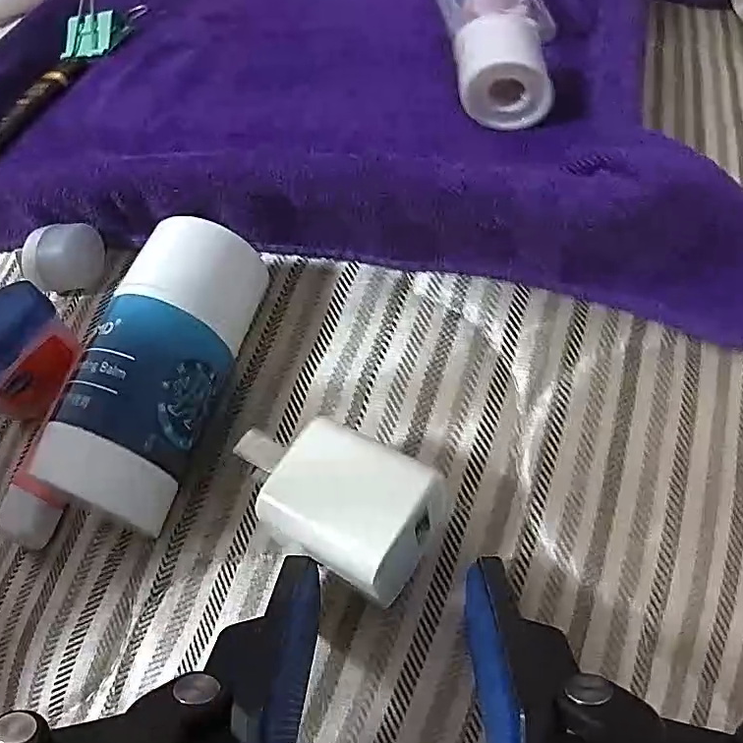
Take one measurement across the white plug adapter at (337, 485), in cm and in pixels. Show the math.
Physical size ≈ 2.6 cm
Edge pixels: (300, 549), (367, 437)
Size in the image = √((367 − 300)² + (549 − 437)²) = 131 px
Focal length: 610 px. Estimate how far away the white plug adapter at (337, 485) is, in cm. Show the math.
Depth = focal length × physical size ÷ size in the image = 610 × 2.6 ÷ 131 = 12.1 cm
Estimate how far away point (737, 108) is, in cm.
18.0
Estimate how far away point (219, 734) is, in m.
0.069
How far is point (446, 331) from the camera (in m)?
0.154
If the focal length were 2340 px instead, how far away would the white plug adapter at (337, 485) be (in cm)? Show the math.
Depth = focal length × physical size ÷ size in the image = 2340 × 2.6 ÷ 131 = 46.4 cm
